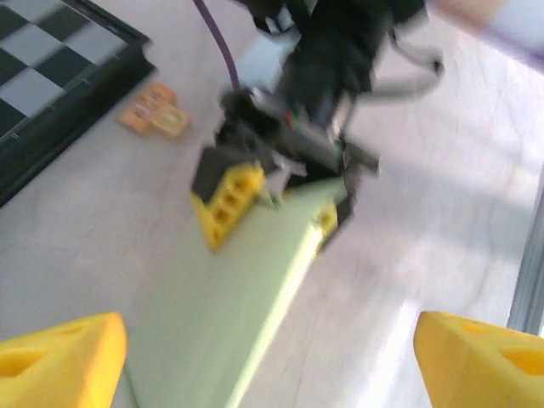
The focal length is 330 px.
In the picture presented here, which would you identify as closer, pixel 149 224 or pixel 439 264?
pixel 149 224

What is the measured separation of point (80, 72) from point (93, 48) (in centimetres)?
3.3

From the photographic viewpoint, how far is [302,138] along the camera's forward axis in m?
0.189

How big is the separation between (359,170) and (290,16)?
111 mm

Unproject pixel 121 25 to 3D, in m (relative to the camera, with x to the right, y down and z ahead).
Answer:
(-0.152, -0.188, 0.346)

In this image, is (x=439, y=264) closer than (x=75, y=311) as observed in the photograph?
No

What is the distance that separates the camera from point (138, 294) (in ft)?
0.946

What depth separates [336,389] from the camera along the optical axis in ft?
0.928

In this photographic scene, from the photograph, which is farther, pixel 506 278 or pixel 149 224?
pixel 506 278

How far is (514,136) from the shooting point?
0.425 meters

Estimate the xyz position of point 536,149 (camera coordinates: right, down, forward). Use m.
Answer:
(0.345, -0.072, 0.423)

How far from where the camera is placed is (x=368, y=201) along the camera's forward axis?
1.173 ft

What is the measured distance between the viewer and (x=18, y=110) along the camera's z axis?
29.1 cm

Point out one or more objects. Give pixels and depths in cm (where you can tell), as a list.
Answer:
- box (230,315)
- chessboard (42,76): 30.8 cm

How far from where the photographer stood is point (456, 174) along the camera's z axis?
0.388 m

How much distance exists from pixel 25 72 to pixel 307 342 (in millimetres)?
358

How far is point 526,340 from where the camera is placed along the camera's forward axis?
72 millimetres

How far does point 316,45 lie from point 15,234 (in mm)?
294
